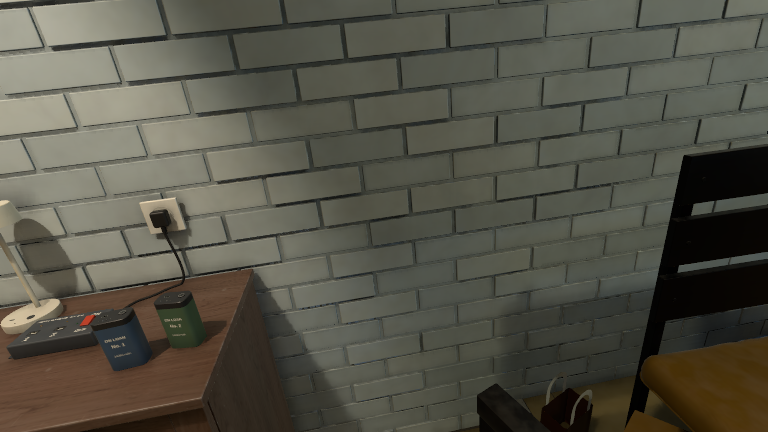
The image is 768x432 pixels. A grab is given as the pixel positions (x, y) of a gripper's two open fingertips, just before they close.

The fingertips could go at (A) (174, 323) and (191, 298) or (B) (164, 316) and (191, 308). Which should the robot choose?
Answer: A

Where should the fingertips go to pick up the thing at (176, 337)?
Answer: [[155, 324], [197, 297]]

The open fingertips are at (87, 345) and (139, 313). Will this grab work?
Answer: Yes

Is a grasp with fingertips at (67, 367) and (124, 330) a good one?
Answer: No

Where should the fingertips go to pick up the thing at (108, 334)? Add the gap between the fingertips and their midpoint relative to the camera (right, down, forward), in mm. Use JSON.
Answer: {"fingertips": [[92, 342], [141, 317]], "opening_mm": 75, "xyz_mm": [-471, 201, 629]}

